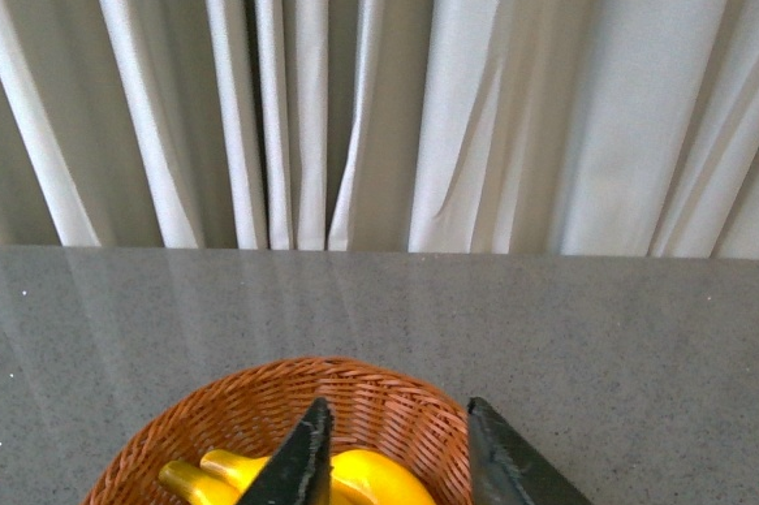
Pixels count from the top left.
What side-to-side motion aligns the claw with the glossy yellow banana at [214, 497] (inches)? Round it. 3 to the left
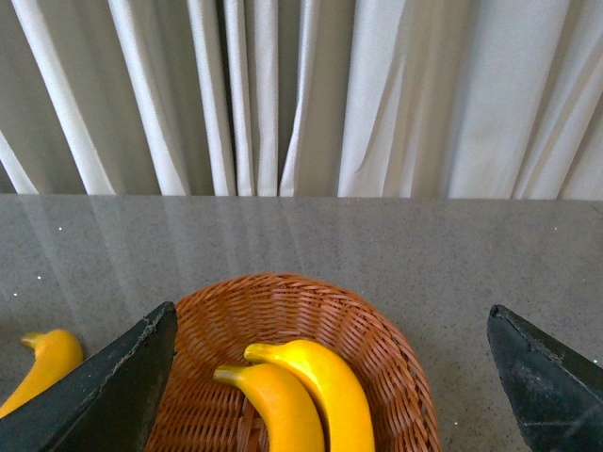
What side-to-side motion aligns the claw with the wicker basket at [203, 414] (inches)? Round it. 3 to the left
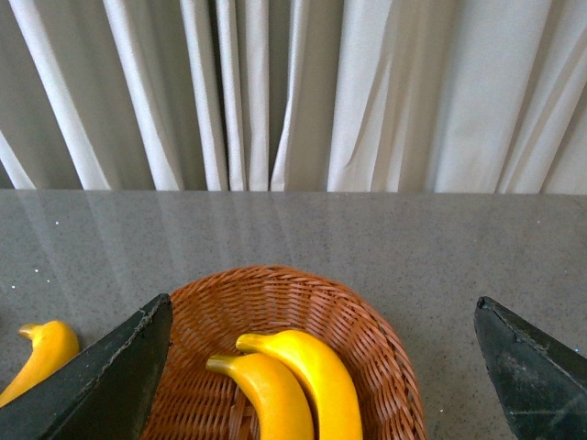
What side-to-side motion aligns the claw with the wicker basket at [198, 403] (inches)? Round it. 3 to the left
